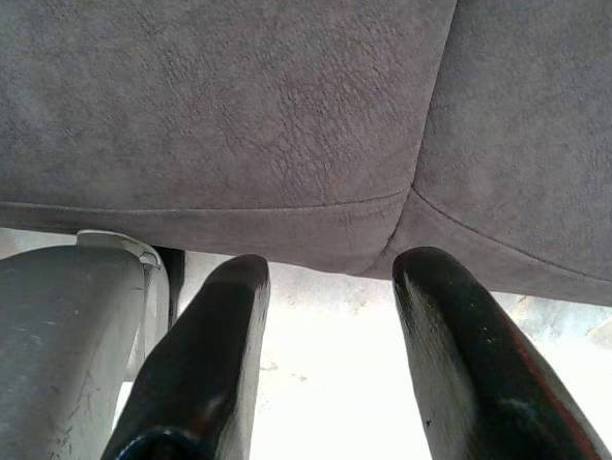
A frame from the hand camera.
The spot at [281, 114] lies at roughly 0.19 m from the camera.
In camera coordinates, the spot at [516, 10] has a depth of 0.21 m.
The spot at [435, 440] lies at roughly 0.08 m from the camera.
From the lens, the spot at [463, 323] is about 0.07 m away.
The range from the camera to the spot at [367, 197] is 0.24 m.
Between the spot at [357, 60] and the spot at [264, 266], the object deeper in the scene is the spot at [357, 60].
The spot at [357, 60] and the spot at [516, 10] sit about 0.09 m from each other.
